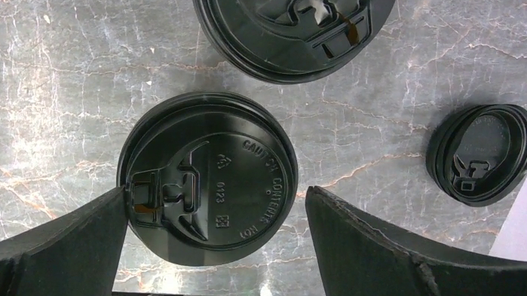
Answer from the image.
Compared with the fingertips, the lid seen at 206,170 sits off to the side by 0.4 cm left.
